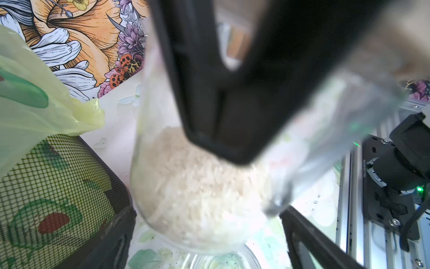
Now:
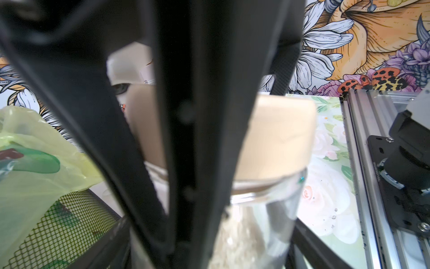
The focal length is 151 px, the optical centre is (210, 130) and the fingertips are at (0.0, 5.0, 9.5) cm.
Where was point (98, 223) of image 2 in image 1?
[89, 172]
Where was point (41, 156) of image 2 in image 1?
[26, 86]
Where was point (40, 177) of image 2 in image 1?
[25, 109]
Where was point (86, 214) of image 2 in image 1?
[77, 161]
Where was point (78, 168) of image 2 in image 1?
[69, 109]
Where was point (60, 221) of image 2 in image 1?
[48, 162]
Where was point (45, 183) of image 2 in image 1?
[31, 118]
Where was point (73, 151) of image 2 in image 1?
[63, 91]
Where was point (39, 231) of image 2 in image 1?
[25, 168]
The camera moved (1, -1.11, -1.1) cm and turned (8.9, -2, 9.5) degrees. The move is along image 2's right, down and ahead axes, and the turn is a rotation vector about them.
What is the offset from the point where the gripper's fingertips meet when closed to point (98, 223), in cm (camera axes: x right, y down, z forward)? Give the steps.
In image 1: (89, 172)
Lens distortion: small
Without the rotation = (89, 172) rotated by (-8.9, 2, -9.5) degrees = (100, 217)
Shift in y = 217 − 223 = -6 px, too small to triangulate
Depth ≈ 20.8 cm
Right of the camera ≈ -15.4 cm
Down from the camera ≈ 12.1 cm
Offset = (right, down, depth) − fingertips = (-15.4, 12.1, 20.8) − (0.0, 5.0, 9.5) = (-15.4, 7.1, 11.3) cm
Would the fingertips close on that exact spot? no
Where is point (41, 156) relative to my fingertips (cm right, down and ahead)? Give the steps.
In image 1: (26, 86)
Lens distortion: small, but non-square pixels can throw off triangulation
Depth ≈ 12.4 cm
Right of the camera = (x − centre x) × depth / focal length = (41 − 210) × 12.4 / 151 = -13.9 cm
Down from the camera = (y − centre y) × depth / focal length = (156 − 130) × 12.4 / 151 = 2.1 cm
Offset = (right, down, depth) − fingertips = (-13.9, 2.1, 12.4) − (0.0, 5.0, 9.5) = (-13.9, -2.9, 2.9) cm
Would the fingertips close on that exact spot? no
